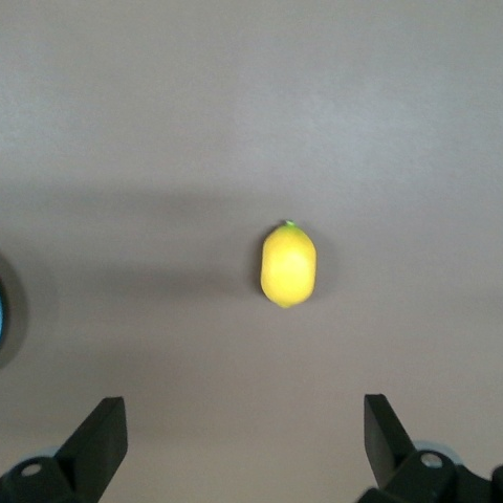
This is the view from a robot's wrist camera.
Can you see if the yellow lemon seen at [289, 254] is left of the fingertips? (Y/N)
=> N.
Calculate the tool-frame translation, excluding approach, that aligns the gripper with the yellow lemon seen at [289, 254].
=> It's 0.030 m right and 0.031 m up.
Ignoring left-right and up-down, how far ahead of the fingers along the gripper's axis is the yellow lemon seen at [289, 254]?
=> About 0.246 m along the axis.
